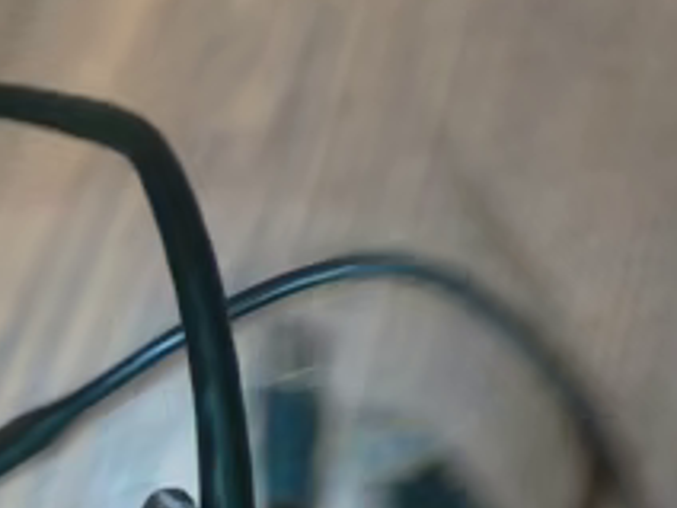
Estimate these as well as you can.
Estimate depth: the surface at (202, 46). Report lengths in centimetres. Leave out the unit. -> 24.0
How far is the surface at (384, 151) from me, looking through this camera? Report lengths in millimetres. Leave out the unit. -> 231
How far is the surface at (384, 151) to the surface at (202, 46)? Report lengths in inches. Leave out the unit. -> 2.0
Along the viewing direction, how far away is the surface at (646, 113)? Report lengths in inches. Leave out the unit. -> 8.9
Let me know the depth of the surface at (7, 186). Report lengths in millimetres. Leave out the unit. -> 242
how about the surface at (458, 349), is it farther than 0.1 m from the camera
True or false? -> true
